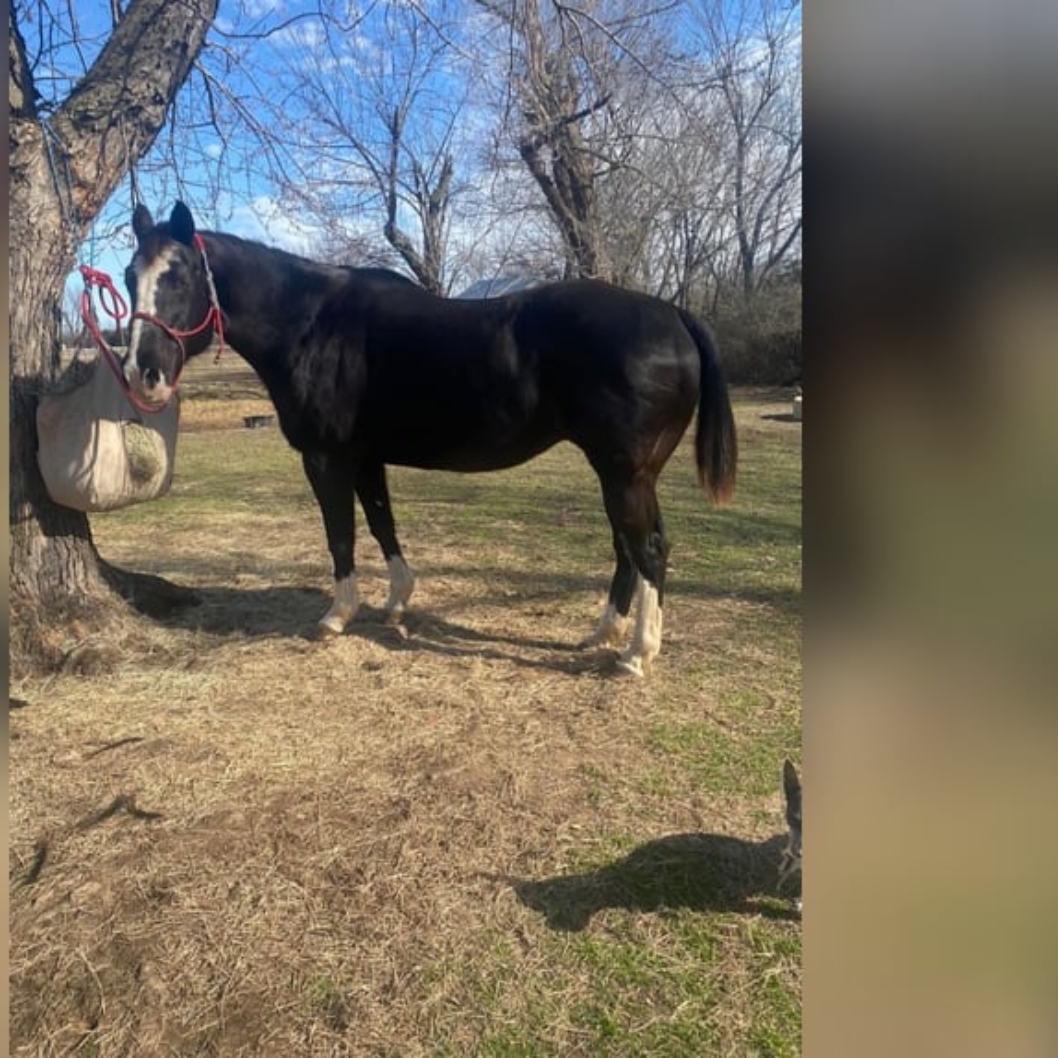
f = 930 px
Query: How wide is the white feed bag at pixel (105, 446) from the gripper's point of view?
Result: 0.56 meters
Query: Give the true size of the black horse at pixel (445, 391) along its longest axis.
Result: 2.51 meters
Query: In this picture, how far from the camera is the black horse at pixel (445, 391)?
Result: 3.80 meters
